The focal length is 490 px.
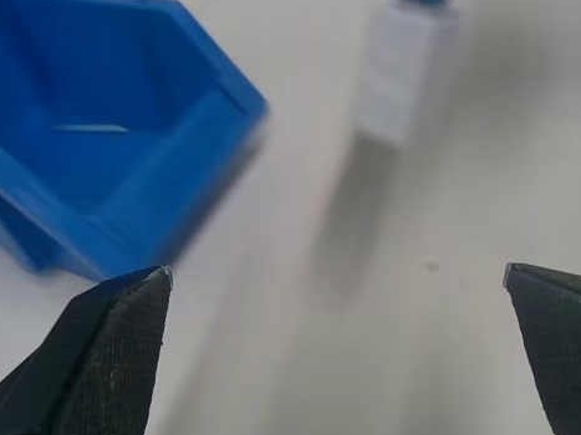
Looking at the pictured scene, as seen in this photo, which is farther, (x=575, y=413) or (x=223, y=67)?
(x=223, y=67)

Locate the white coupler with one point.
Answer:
(402, 55)

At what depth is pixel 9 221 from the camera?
0.20 meters

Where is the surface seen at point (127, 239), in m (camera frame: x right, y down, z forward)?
(-0.063, 0.008, 0.189)

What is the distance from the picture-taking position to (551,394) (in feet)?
0.27

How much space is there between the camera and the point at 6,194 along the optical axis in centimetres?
17.0

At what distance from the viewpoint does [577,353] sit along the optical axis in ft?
0.25

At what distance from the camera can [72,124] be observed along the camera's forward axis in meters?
0.29

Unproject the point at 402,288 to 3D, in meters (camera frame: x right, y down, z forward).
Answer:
(0.047, 0.030, 0.203)

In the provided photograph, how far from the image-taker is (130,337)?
3.09 inches

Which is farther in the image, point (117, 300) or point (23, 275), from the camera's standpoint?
point (23, 275)

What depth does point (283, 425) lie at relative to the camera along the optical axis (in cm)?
16.9

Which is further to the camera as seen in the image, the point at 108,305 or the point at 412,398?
the point at 412,398

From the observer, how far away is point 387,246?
0.722 feet

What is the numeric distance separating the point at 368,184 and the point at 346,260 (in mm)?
48

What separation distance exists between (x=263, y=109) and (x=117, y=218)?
104 millimetres

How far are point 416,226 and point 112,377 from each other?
0.18 meters

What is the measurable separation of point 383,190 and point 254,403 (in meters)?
0.12
